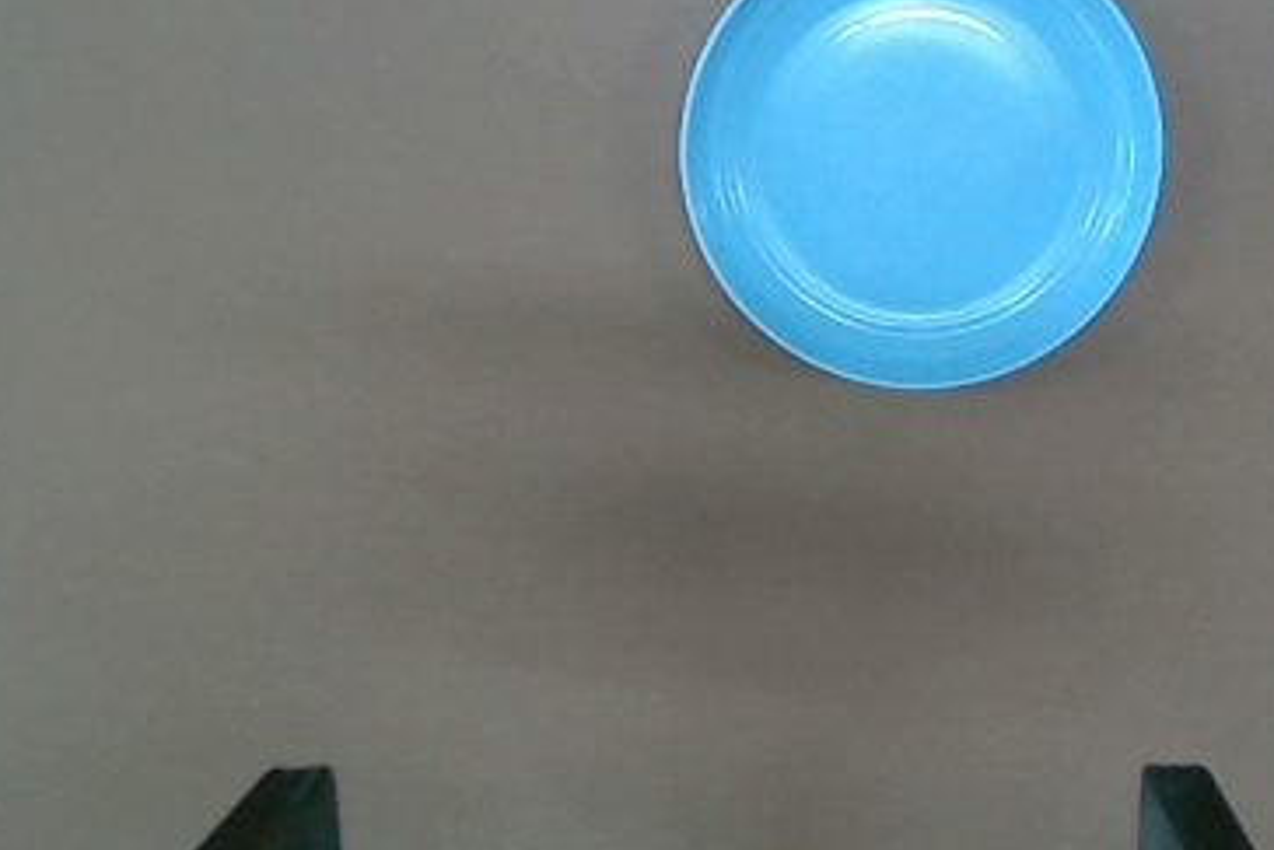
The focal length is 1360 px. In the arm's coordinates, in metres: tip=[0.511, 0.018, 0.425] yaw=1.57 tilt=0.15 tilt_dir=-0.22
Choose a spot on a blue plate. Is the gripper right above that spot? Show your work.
Blue plate: pixel (925, 110)
Going straight down, the gripper lands at: (838, 201)
Offset right in the picture ≈ 0.036 m
Offset up in the picture ≈ 0.037 m
Picture right, in the arm's axes = (cos(yaw), sin(yaw)) = (cos(1.57), sin(1.57)) = (0.001, 1.000)
Picture up, in the arm's axes = (-sin(yaw), cos(yaw)) = (-1.000, 0.001)
Move = offset right × picture right + offset up × picture up = 0.036 × (0.001, 1.000) + 0.037 × (-1.000, 0.001) = (-0.037, 0.036) m
Target = tip + move = (0.511, 0.018) + (-0.037, 0.036) = (0.474, 0.054) m
Length of the move = √((-0.037)² + 0.036²) = 0.052 m
Lined up (within 0.02 m)? 0.052 ≥ 0.02, so no
